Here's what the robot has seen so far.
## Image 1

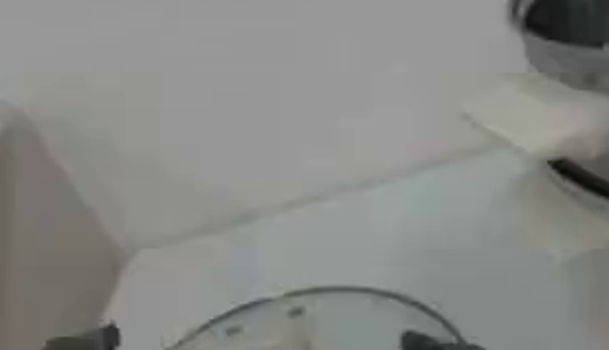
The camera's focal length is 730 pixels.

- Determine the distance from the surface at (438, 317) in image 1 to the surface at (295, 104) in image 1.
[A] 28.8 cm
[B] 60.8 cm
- A
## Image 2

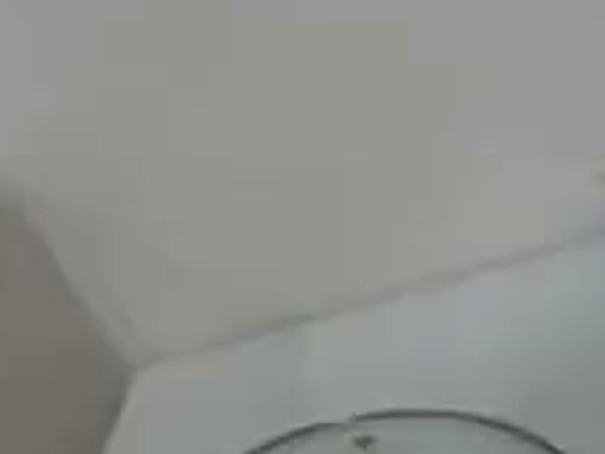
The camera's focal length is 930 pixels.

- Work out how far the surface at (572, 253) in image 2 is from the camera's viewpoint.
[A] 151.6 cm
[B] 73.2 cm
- B
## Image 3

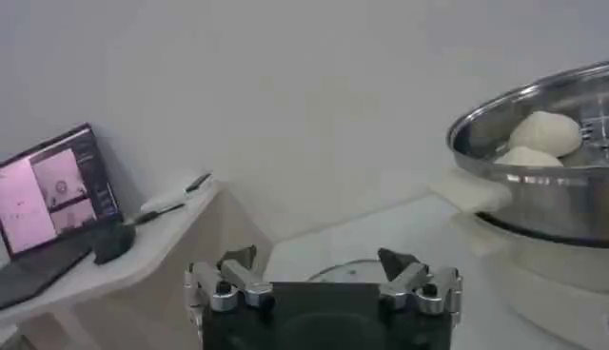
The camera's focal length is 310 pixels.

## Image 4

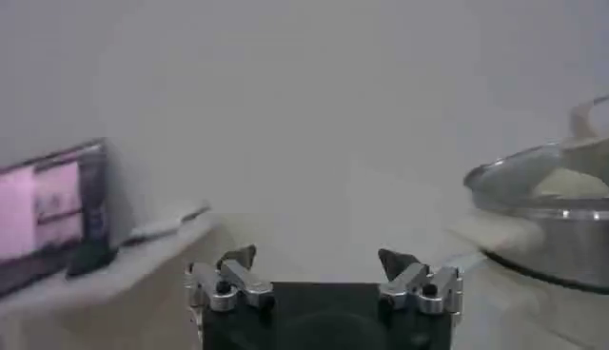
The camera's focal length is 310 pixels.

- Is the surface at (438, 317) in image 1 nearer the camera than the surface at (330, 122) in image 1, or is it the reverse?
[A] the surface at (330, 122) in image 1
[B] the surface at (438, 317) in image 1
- B
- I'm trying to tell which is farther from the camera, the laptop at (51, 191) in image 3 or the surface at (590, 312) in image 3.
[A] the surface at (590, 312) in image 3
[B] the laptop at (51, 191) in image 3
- B
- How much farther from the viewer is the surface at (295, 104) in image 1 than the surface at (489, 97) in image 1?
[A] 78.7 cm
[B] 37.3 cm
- B
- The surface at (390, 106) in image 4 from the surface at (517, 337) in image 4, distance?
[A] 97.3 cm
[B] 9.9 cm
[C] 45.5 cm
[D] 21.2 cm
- C
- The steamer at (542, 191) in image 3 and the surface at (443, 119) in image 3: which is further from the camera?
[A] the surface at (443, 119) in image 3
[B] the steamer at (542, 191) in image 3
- A
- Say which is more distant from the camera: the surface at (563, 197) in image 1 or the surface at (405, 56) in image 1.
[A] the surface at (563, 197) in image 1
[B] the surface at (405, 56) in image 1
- B
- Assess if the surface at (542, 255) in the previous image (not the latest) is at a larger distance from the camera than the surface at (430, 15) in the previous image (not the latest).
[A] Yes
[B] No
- B
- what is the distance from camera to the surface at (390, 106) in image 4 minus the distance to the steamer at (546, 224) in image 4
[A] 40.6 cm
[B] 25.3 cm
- A
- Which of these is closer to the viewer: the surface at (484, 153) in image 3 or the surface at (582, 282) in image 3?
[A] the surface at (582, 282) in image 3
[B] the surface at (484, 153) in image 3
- A
